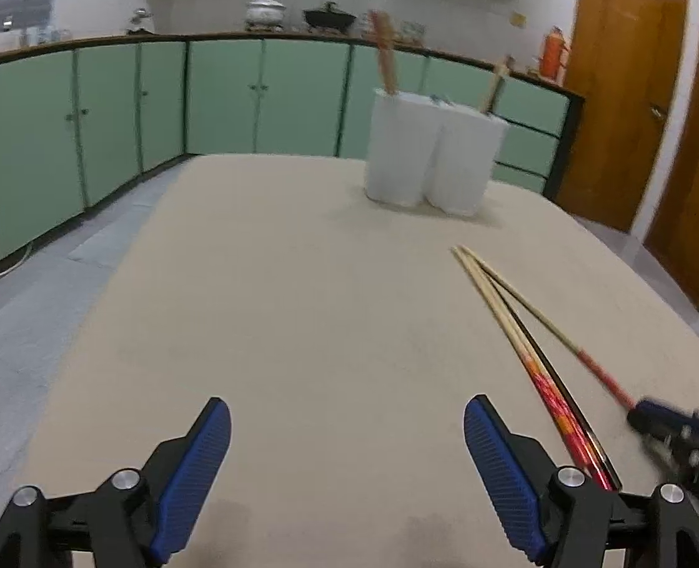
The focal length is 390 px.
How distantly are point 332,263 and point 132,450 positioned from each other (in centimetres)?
19.9

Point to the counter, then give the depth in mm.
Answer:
(300,42), 1640 mm

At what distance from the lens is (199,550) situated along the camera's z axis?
0.362 feet

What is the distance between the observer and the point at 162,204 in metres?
0.35

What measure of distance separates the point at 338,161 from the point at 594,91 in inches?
91.43

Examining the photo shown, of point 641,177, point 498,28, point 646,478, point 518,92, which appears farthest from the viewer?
point 641,177

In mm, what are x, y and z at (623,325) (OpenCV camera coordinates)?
(254, 35, 287)

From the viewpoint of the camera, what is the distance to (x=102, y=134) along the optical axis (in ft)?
4.29

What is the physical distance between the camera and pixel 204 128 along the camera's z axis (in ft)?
6.46

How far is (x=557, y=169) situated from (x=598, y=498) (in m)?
2.07

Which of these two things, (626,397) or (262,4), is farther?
(262,4)

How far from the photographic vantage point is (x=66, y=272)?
1.04 meters

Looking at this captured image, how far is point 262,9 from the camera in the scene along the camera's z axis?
5.638 ft

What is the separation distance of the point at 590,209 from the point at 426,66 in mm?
1570

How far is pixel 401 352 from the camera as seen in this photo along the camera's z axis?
0.730 ft

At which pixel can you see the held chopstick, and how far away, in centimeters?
[548, 320], 27.0 centimeters

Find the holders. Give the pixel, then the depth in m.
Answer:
(432, 164), 0.410 m

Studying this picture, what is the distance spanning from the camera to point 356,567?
116mm

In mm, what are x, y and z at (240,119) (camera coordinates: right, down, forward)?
(-597, -907, 1913)

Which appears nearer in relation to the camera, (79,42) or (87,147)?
(79,42)
